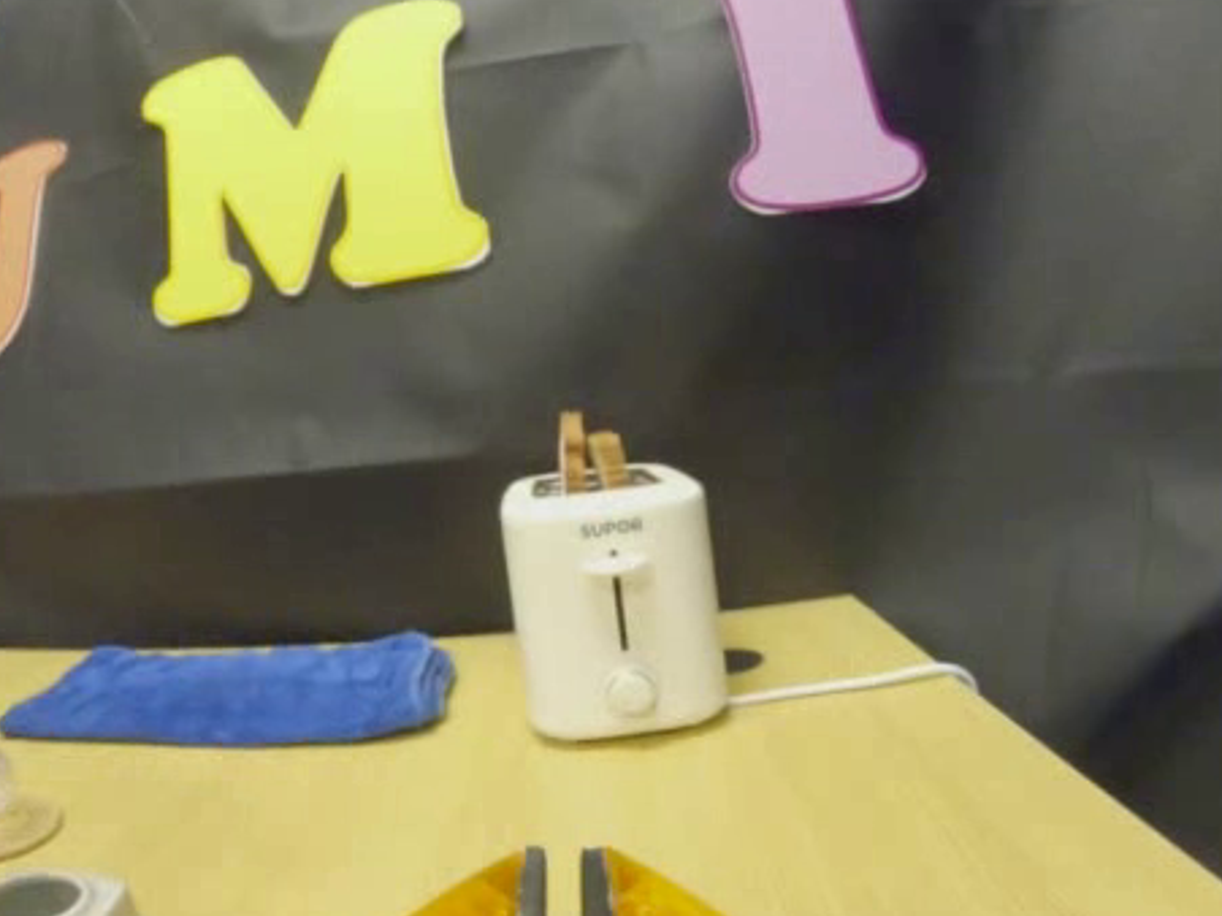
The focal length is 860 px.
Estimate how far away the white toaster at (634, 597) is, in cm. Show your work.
True size ≈ 12.1 cm
Opposite edges: (514, 613), (713, 588)
Apparent size = sqrt((713 - 514)^2 + (613 - 588)^2) = 201 px
Depth = focal length * true size / apparent size = 860 * 12.1 / 201 = 51.8 cm
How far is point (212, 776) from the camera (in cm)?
48.0
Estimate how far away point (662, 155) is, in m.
0.68
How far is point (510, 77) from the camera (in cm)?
70.9
